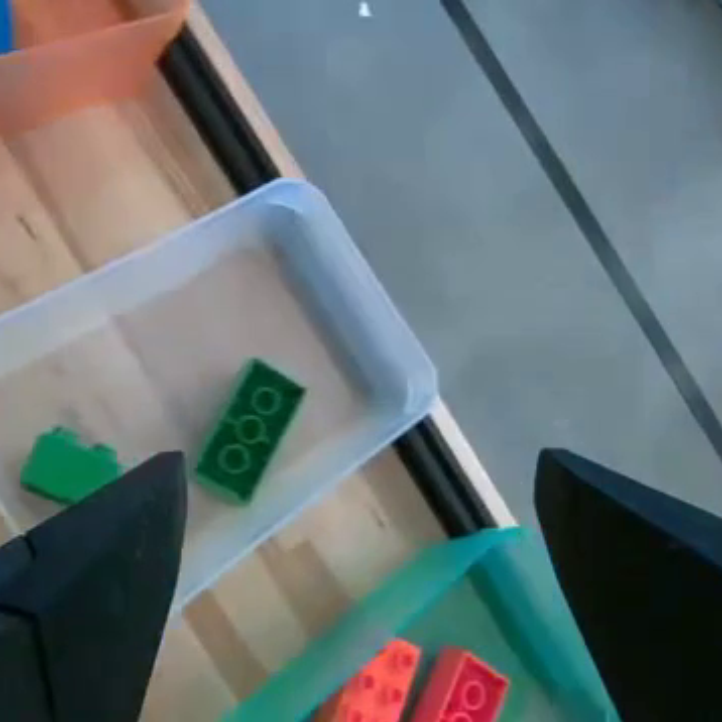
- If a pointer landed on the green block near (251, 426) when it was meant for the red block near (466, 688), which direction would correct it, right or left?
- right
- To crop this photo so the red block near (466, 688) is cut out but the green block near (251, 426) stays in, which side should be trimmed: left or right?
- right
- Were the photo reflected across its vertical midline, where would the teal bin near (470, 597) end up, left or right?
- left
